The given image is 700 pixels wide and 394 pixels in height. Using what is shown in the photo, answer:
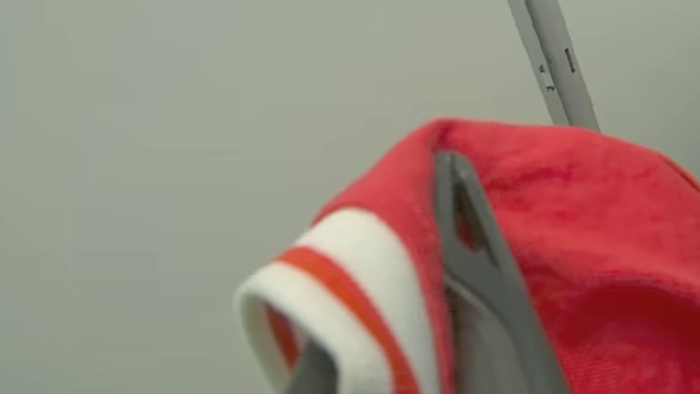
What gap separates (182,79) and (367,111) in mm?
189

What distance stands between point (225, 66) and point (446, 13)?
0.874ft

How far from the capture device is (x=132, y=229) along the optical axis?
53.0cm

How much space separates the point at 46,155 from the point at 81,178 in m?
0.03

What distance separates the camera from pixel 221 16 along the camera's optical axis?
54.4 cm

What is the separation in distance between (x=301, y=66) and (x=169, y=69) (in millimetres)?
123

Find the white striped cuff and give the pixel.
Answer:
[357,301]

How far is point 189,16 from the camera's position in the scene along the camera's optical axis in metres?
0.53

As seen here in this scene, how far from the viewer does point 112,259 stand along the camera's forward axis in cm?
52.4

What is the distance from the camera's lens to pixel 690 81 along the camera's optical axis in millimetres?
931

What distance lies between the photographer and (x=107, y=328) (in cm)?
53.0

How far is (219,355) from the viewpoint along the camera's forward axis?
1.914 feet

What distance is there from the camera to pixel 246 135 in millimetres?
574

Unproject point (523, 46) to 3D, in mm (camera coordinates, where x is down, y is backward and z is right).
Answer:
(-185, -749, 213)

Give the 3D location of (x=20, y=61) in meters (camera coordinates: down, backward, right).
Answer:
(-0.098, -0.466, -0.236)
